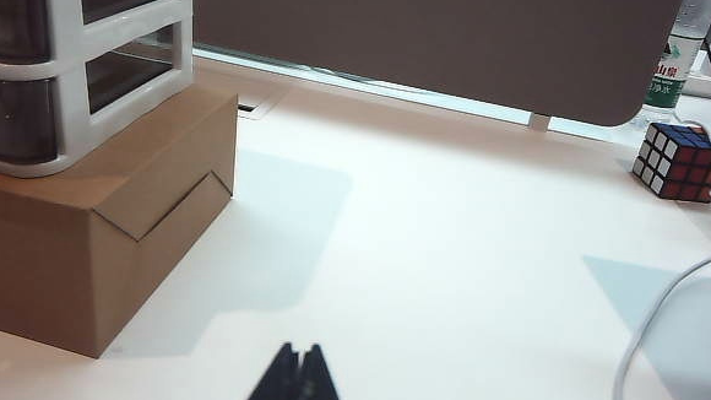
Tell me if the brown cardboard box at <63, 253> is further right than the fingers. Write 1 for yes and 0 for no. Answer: 0
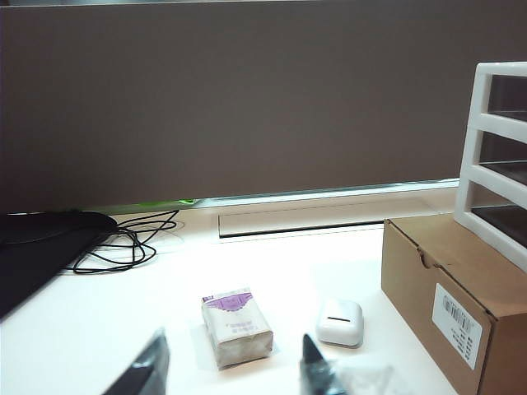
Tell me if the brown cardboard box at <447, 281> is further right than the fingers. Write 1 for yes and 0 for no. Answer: 1
